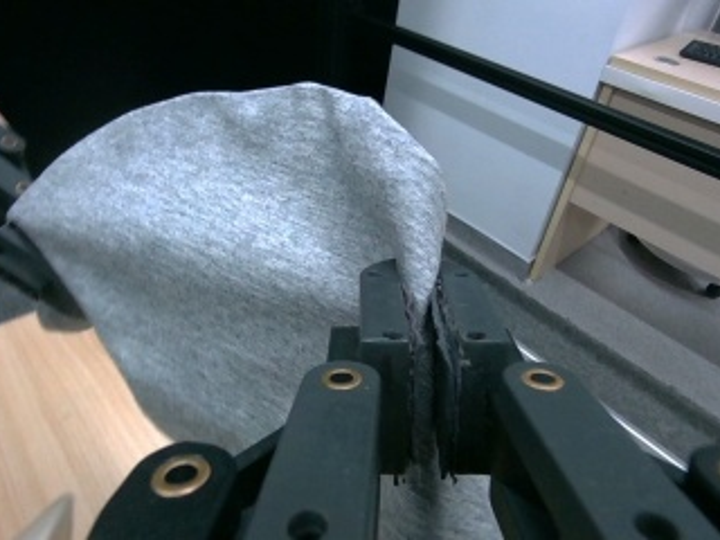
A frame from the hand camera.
Input: Depth of the fabric @ x=235, y=280 from the viewer?
1. 13.3 cm
2. 6.5 cm
3. 3.1 cm
4. 1.5 cm
Output: 1. 13.3 cm
Input: Determine whether pixel x=273, y=217 is positioned at a distance of less than 8 cm from the camera.
1. Yes
2. No
Output: 2. No
Input: Tell me how far it is between the fabric @ x=235, y=280 and pixel x=525, y=336.
1. 423.4 cm
2. 244.4 cm
3. 141.1 cm
Output: 3. 141.1 cm
Input: hey which is further back, pixel x=77, y=138 or pixel x=460, y=406
1. pixel x=460, y=406
2. pixel x=77, y=138
Output: 2. pixel x=77, y=138
Input: I want to know how far pixel x=475, y=313 is from the camera.
1. 8.6 cm
2. 4.4 cm
3. 2.2 cm
Output: 1. 8.6 cm
Input: For this image, determine the depth of pixel x=525, y=336.
1. 66.6 cm
2. 143.0 cm
3. 31.0 cm
Output: 2. 143.0 cm
Input: Is pixel x=577, y=228 less than 100 cm out from the lens?
1. Yes
2. No
Output: 2. No
